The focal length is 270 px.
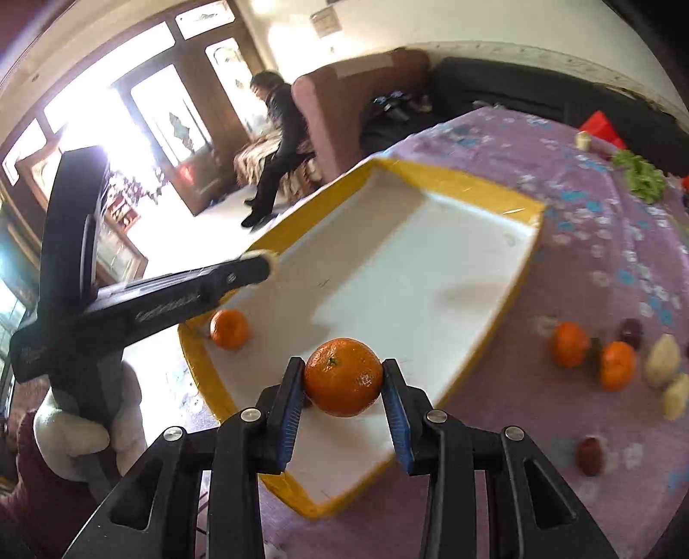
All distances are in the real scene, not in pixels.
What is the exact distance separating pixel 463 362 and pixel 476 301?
0.082 m

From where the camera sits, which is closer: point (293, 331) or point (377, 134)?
point (293, 331)

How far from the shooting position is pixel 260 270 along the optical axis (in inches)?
6.93

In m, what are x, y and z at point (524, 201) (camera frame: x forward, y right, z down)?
(0.198, 0.178, -0.092)

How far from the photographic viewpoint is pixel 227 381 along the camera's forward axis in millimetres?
213

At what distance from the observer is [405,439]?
0.068m

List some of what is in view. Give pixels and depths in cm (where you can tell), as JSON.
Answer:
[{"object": "orange tangerine", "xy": [343, 376], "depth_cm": 10.0}, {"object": "purple flowered cloth", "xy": [603, 257]}]

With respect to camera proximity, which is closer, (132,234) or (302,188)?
(302,188)

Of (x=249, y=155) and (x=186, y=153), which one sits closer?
(x=249, y=155)

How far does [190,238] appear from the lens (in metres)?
2.263

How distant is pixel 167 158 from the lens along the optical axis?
2076 mm

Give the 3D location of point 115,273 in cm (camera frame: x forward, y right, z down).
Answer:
(179.8, -210.1, -22.3)

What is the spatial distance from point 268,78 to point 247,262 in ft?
5.576

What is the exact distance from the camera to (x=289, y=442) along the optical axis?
0.076 meters

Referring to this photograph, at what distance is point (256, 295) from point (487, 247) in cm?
23.8

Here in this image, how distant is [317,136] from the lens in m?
1.216

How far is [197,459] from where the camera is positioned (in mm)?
59

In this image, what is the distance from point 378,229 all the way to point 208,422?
0.835ft
